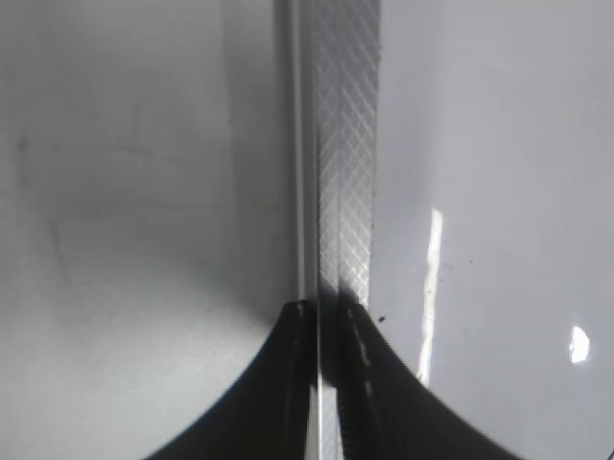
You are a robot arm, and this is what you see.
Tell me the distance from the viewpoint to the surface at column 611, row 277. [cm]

16.1 centimetres

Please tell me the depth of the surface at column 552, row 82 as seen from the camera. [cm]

12.2 centimetres

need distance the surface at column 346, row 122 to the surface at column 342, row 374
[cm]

5.3 centimetres

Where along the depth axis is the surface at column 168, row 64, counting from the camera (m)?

0.099 metres

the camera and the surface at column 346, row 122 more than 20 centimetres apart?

no

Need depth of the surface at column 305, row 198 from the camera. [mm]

111 millimetres

